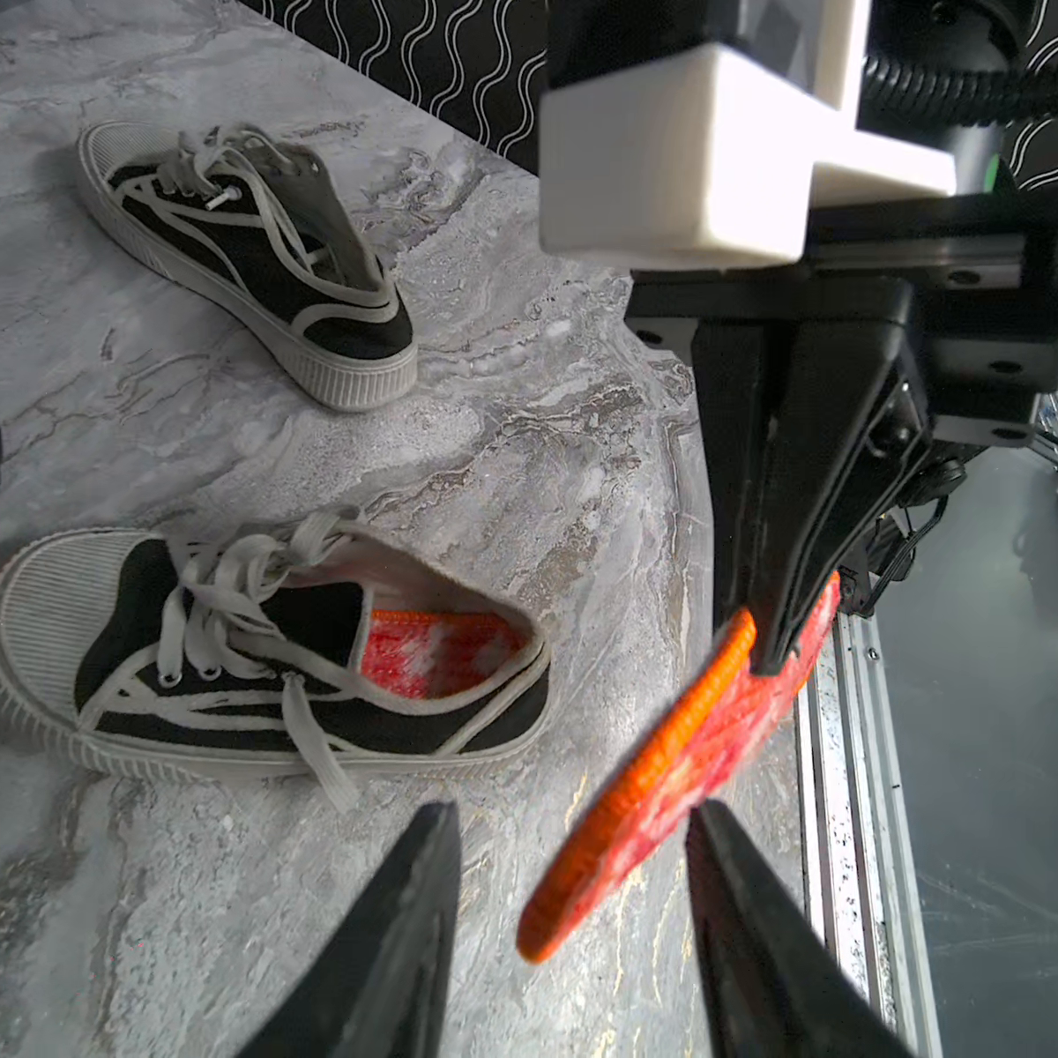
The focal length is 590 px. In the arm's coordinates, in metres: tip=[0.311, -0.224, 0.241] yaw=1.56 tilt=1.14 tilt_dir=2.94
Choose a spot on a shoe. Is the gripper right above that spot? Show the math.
Shoe: at (226, 211)
Going straight down, the gripper lands at: (550, 846)
Error right in the image ≈ -0.156 m
Error up in the image ≈ 0.305 m
Image right, in the arm's axes = (cos(yaw), sin(yaw)) = (cos(1.56), sin(1.56)) = (0.011, 1.000)
Image up, in the arm's axes = (-sin(yaw), cos(yaw)) = (-1.000, 0.011)
Move = error right × image right + error up × image up = -0.156 × (0.011, 1.000) + 0.305 × (-1.000, 0.011) = (-0.307, -0.153) m
Goal = tip + move = (0.311, -0.224) + (-0.307, -0.153) = (0.004, -0.377) m
Length of the move = √((-0.307)² + (-0.153)²) = 0.343 m
Lined up (within 0.02 m)? 0.343 ≥ 0.02, so no
